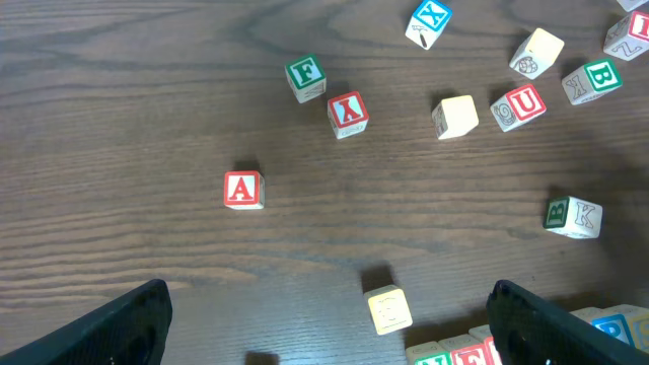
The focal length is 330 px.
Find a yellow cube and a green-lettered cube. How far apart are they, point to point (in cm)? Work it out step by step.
Yellow cube: pixel (386, 298), depth ≈ 27.2 cm
Green-lettered cube: pixel (305, 72), depth ≈ 31.0 cm
Offset in the image plane ≈ 21.2 cm
Depth offset = 31.0 − 27.2 = 3.8 cm
Total distance = √(offset in the image plane² + depth offset²) = √(21.2² + 3.8²) = 21.5 cm
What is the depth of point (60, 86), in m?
0.338
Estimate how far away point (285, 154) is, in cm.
32.7
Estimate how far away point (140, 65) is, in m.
0.344
